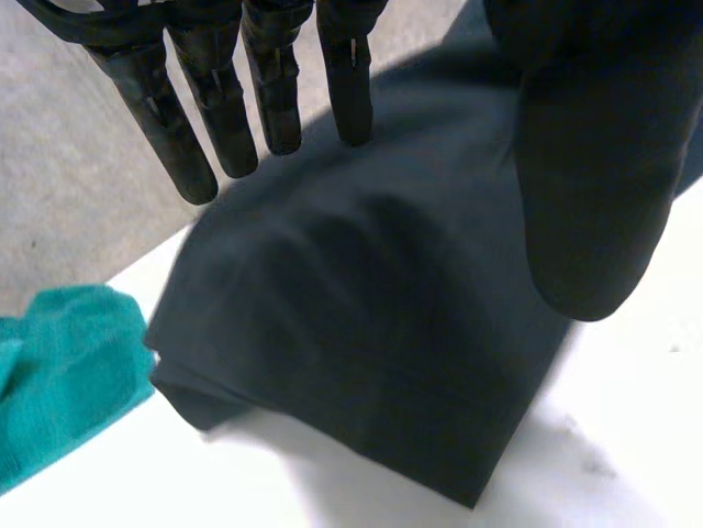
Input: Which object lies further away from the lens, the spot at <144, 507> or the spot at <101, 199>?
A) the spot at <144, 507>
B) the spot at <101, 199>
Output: B
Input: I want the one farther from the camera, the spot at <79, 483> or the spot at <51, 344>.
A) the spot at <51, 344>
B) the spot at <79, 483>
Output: A
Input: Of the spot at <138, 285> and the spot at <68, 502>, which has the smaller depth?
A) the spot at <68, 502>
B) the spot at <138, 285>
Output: A
